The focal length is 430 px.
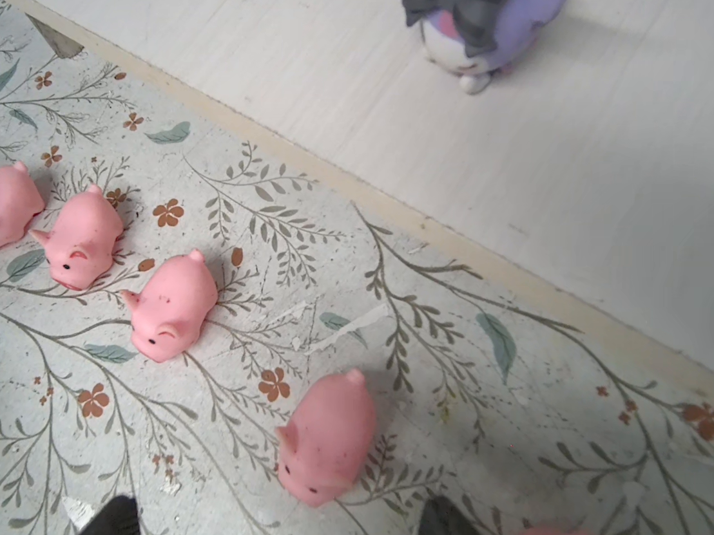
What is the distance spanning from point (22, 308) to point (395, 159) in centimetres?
20.4

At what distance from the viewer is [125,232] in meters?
0.217

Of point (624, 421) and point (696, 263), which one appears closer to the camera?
point (696, 263)

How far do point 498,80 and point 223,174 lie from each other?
138 millimetres

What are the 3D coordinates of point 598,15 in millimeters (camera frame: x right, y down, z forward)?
(80, -80, 166)

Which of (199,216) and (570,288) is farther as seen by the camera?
(199,216)

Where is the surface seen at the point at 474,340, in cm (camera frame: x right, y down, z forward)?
(4.7, 2.9, 19.4)

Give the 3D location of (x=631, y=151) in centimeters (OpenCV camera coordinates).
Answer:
(8.0, -3.2, 14.7)

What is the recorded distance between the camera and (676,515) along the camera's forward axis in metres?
0.172

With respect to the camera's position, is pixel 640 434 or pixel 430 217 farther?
pixel 640 434

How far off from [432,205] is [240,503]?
0.133 m

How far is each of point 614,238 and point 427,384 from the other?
0.085 meters

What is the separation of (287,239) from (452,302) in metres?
0.081

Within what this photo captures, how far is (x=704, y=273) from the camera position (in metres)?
0.133

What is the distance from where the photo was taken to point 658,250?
0.136m

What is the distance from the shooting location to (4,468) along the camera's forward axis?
17.6cm

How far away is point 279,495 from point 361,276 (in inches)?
3.73

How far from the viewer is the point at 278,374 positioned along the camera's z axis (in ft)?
0.623

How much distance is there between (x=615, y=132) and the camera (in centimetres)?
14.9

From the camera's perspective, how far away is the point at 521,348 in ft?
0.632

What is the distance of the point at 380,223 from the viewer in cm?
21.4

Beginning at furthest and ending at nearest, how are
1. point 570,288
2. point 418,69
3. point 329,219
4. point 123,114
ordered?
point 123,114 → point 329,219 → point 418,69 → point 570,288

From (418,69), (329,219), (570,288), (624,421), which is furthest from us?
(329,219)
